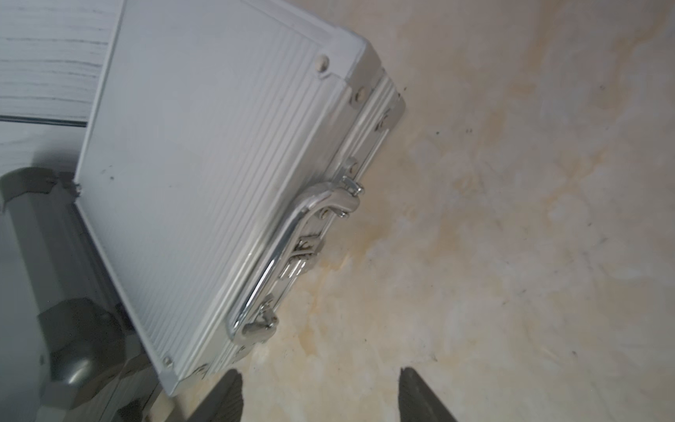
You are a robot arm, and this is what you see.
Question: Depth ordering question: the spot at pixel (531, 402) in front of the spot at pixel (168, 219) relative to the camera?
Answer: yes

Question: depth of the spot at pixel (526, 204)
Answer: 124 mm

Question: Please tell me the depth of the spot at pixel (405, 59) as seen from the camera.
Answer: 150 mm

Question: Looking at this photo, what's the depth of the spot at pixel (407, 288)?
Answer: 147 mm

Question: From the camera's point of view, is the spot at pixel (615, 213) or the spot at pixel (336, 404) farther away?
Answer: the spot at pixel (336, 404)

